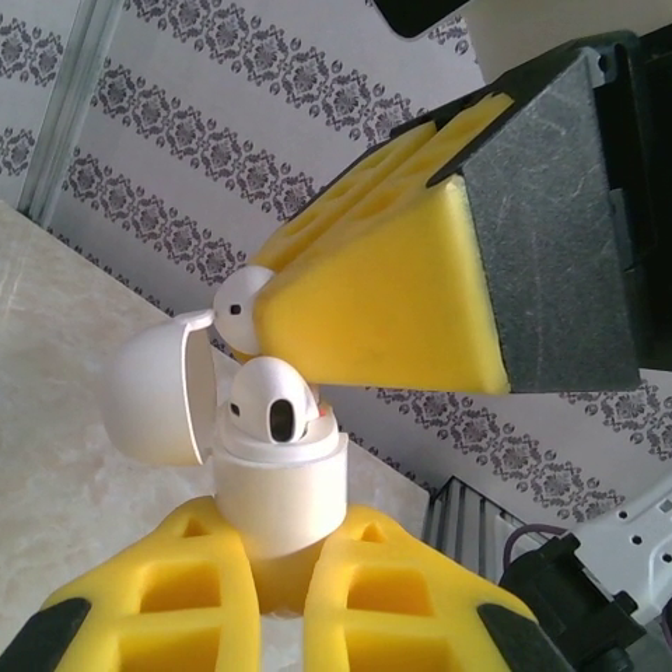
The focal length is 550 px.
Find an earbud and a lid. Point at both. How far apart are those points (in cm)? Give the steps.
Earbud: at (235, 297), depth ≈ 9.5 cm
Lid: at (157, 392), depth ≈ 7.6 cm
Gap in the image plane ≈ 1.7 cm
Depth gap = 9.5 - 7.6 = 1.9 cm
Total distance = √(gap in the image plane² + depth gap²) = √(1.7² + 1.9²) = 2.5 cm
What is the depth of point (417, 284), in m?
0.084
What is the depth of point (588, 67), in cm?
8.9
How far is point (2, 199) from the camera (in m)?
0.794
